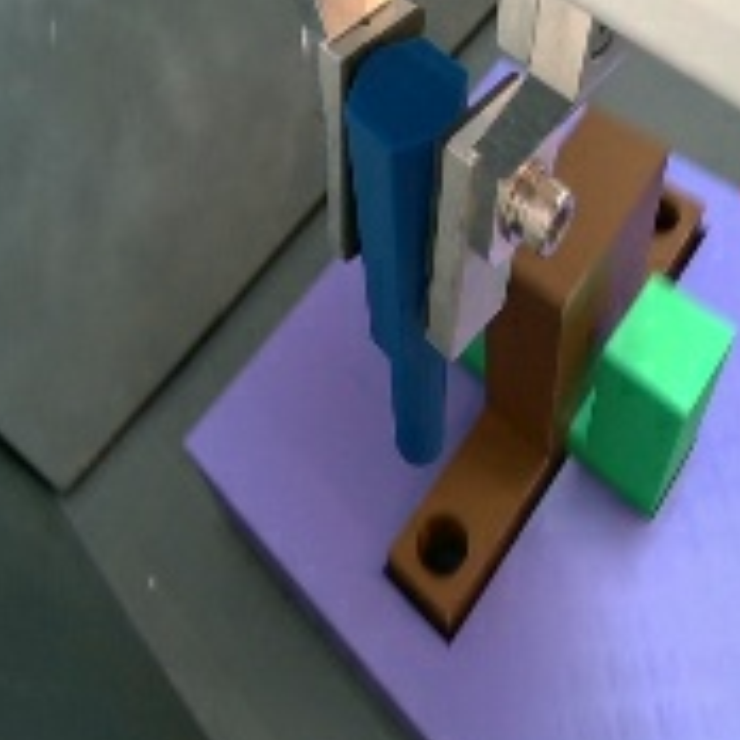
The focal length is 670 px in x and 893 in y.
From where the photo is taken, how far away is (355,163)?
0.436 feet

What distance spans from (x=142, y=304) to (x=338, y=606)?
0.19 m

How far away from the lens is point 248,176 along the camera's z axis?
1.277 feet

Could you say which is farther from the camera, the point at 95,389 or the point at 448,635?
the point at 95,389

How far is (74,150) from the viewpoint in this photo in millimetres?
349

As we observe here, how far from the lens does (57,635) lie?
10.24 inches

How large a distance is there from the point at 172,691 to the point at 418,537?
0.13m

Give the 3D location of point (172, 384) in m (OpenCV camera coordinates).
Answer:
(-0.111, 0.006, 0.375)

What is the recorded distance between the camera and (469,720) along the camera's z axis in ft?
0.73

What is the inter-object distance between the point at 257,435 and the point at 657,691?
0.17 meters

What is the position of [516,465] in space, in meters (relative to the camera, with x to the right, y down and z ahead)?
(0.055, 0.027, 0.251)

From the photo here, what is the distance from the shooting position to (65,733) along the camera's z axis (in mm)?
222

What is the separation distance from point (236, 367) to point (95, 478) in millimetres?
87

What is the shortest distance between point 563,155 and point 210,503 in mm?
215

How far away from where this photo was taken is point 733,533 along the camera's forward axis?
9.35 inches

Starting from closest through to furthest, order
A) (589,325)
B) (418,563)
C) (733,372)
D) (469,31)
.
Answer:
(589,325) → (418,563) → (733,372) → (469,31)

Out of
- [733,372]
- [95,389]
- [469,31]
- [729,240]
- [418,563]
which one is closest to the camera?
[418,563]

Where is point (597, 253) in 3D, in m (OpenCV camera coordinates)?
(0.068, -0.026, 0.201)

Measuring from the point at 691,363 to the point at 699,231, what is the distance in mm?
112

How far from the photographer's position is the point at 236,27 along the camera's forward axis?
1.261 feet

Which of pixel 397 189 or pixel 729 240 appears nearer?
pixel 397 189

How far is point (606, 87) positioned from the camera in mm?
422

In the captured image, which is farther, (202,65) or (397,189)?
(202,65)
